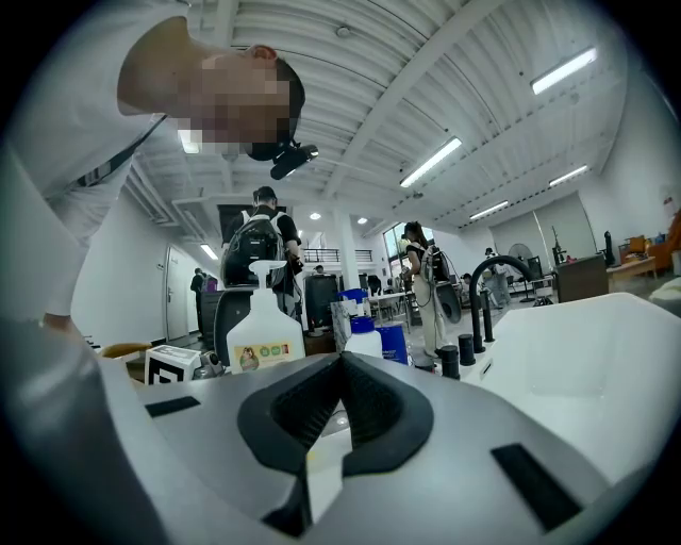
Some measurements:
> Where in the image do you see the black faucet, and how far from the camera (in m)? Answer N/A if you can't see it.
475,308, 0.43 meters
